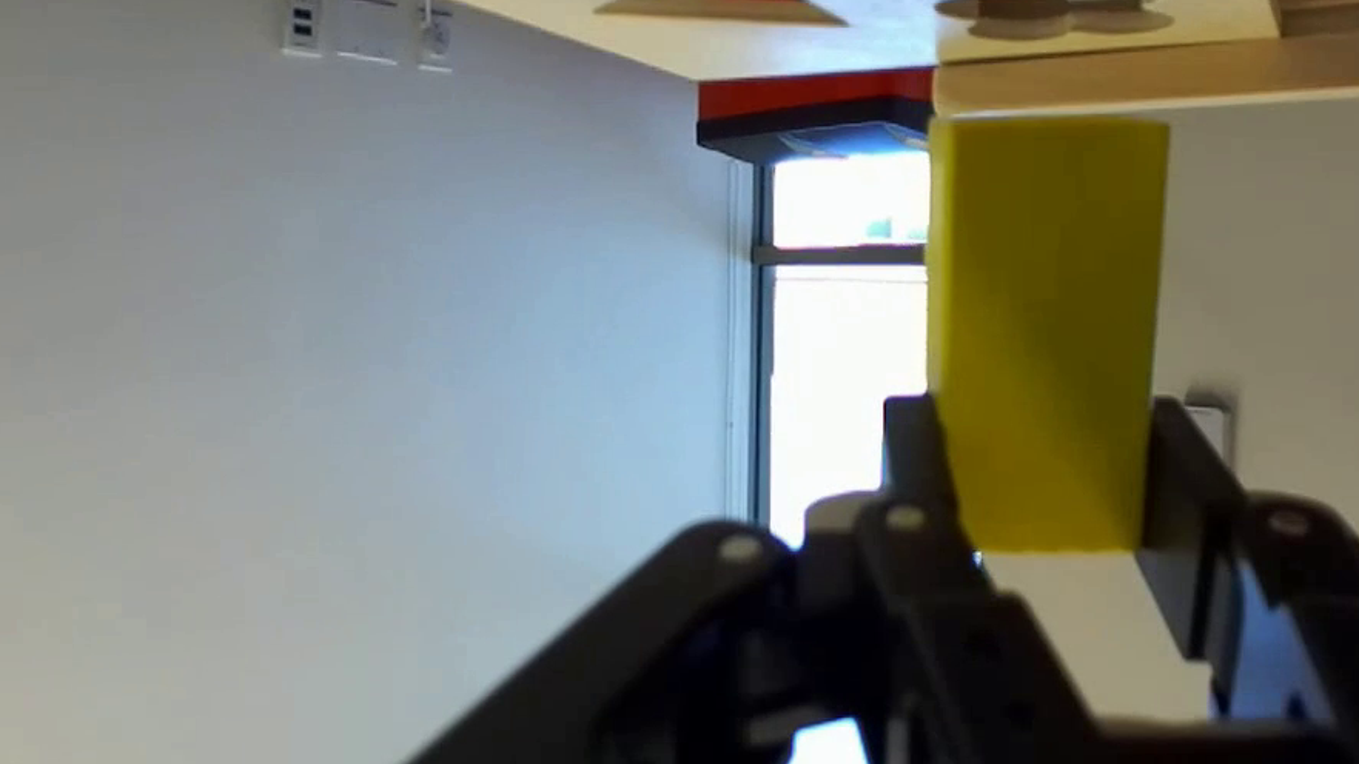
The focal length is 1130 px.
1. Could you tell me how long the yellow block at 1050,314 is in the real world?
2.4 inches
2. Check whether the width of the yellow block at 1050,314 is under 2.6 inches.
yes
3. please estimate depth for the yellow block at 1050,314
6.2 inches
